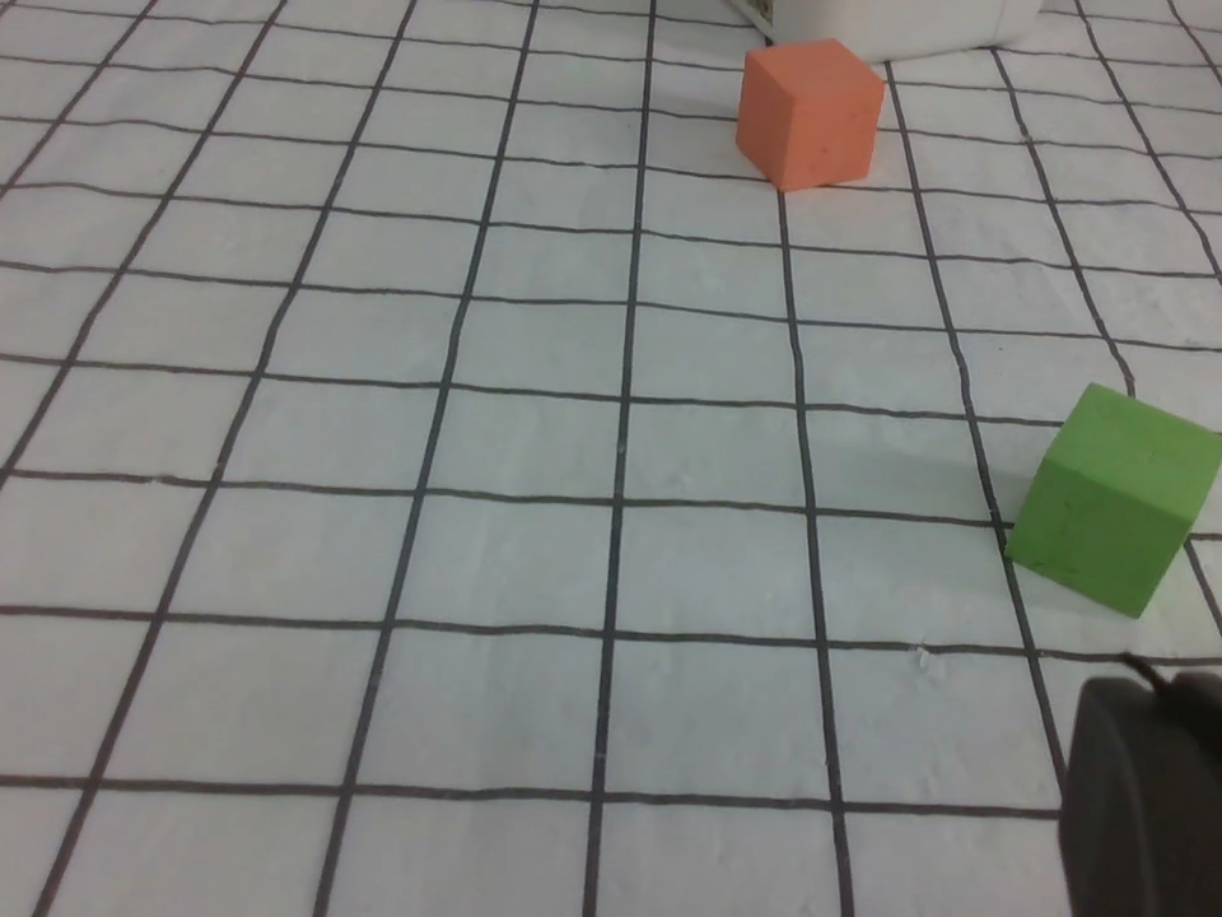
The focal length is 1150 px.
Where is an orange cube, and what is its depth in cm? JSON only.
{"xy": [814, 93], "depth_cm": 37.1}
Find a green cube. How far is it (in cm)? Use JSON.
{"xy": [1130, 462], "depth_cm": 25.7}
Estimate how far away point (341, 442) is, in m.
0.287
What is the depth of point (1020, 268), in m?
0.373
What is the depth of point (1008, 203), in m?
0.401
